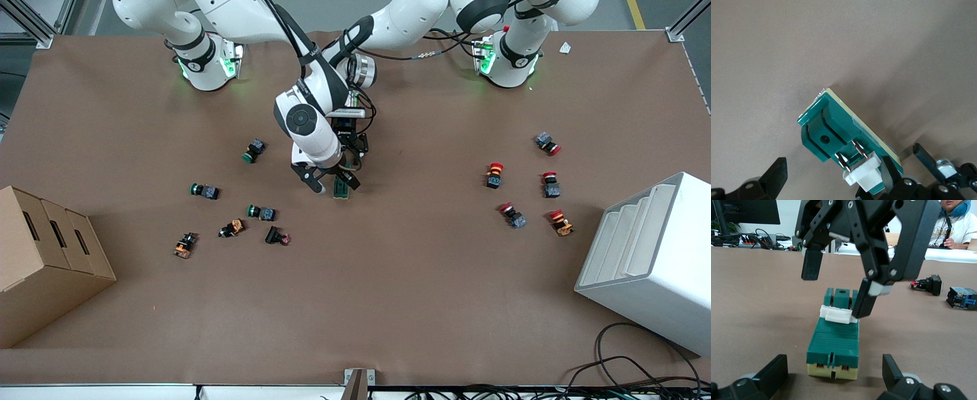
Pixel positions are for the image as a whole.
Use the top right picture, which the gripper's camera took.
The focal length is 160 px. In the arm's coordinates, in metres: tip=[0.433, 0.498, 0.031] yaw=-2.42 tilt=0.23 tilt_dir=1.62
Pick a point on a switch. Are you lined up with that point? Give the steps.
Switch: at (831, 125)
Spot straight below the gripper: (834, 159)
Offset right in the picture: about 0.002 m
Offset up in the picture: about 0.045 m
Picture right, in the arm's axes = (cos(yaw), sin(yaw)) = (cos(-2.42), sin(-2.42)) = (-0.751, -0.661)
Picture up, in the arm's axes = (-sin(yaw), cos(yaw)) = (0.661, -0.751)
Move = offset right * picture right + offset up * picture up = 0.002 * (-0.751, -0.661) + 0.045 * (0.661, -0.751) = (0.028, -0.035) m
Goal = tip + move = (0.433, 0.498) + (0.028, -0.035) = (0.461, 0.463) m
Length of the move = sqrt(0.028^2 + (-0.035)^2) = 0.045 m
Lined up (within 0.02 m)? 0.045 >= 0.02, so no
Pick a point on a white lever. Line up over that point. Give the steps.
White lever: at (867, 177)
Spot straight below the gripper: (834, 159)
Offset right in the picture: about 0.034 m
Offset up in the picture: about -0.008 m
Picture right, in the arm's axes = (cos(yaw), sin(yaw)) = (cos(-2.42), sin(-2.42)) = (-0.751, -0.661)
Picture up, in the arm's axes = (-sin(yaw), cos(yaw)) = (0.661, -0.751)
Move = offset right * picture right + offset up * picture up = 0.034 * (-0.751, -0.661) + (-0.008) * (0.661, -0.751) = (-0.031, -0.016) m
Goal = tip + move = (0.433, 0.498) + (-0.031, -0.016) = (0.402, 0.482) m
Length of the move = sqrt((-0.031)^2 + (-0.016)^2) = 0.035 m
Lined up to begin with (within 0.02 m)? 0.035 >= 0.02, so no
